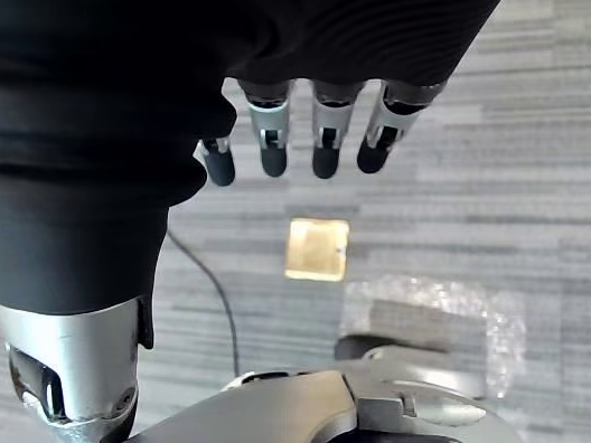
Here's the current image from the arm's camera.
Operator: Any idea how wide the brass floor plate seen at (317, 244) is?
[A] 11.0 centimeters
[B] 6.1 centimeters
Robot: [A]
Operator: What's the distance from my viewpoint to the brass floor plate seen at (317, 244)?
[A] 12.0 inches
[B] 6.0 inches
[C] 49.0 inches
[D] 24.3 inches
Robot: [D]
